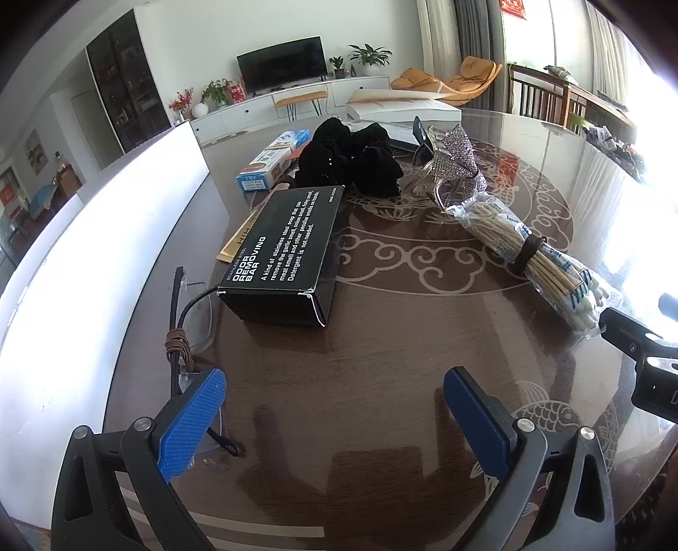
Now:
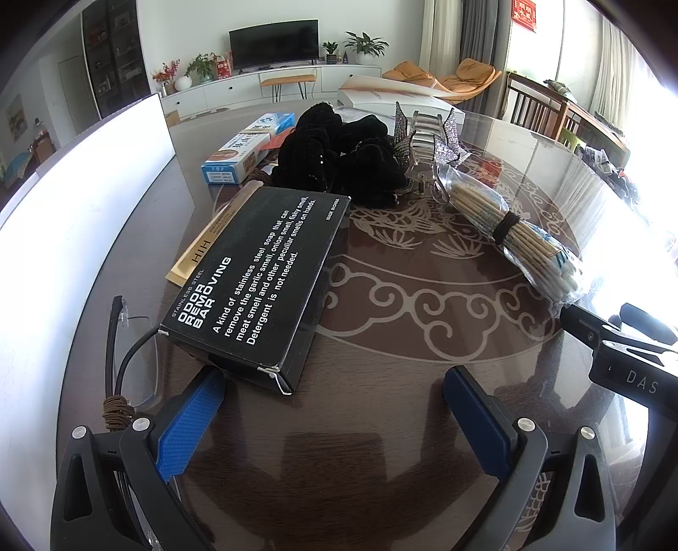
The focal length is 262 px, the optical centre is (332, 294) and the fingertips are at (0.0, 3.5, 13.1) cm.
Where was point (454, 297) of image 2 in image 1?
[444, 250]
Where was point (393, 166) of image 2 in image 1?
[390, 162]
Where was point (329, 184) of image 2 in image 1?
[338, 180]
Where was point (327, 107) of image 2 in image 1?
[336, 121]
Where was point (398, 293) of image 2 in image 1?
[397, 250]
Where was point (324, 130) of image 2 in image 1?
[333, 139]
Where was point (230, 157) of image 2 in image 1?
[260, 168]
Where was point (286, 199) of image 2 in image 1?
[300, 194]
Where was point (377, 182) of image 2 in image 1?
[378, 176]
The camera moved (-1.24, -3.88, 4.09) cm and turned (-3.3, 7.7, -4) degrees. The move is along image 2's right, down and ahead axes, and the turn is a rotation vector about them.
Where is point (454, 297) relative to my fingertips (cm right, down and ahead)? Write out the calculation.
Match in image 1: (444, 250)
Lens distortion: small
Corrected for the turn = (444, 250) rotated by (3.3, -7.7, 4) degrees = (408, 243)
Shift in y = 243 - 297 = -54 px
Pixels from centre = 243 - 294 = -51 px
Depth = (focal length * move down - pixels from centre * move ahead) / shift = (262 * (-3.88) - (-51) * 4.09) / (-54) = (-1016.56 - (-208.59)) / (-54) = -807.97 / (-54) = 15.0 cm
Right of the camera ≈ 7.6 cm
Down from the camera ≈ 0.2 cm
Offset = (right, down, depth) - fingertips = (7.6, 0.2, 15.0) - (0.0, 3.5, 13.1) = (7.6, -3.3, 1.9) cm
If I closed now, would that point be between the fingertips? no
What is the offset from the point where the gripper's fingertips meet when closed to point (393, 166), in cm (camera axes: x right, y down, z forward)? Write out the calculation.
Match in image 1: (390, 162)
Lens distortion: too large to triangulate
Estimated depth ≈ 16.6 cm
Right of the camera ≈ 4.3 cm
Down from the camera ≈ -9.1 cm
Offset = (right, down, depth) - fingertips = (4.3, -9.1, 16.6) - (0.0, 3.5, 13.1) = (4.3, -12.6, 3.5) cm
If I closed now, would that point be between the fingertips? no
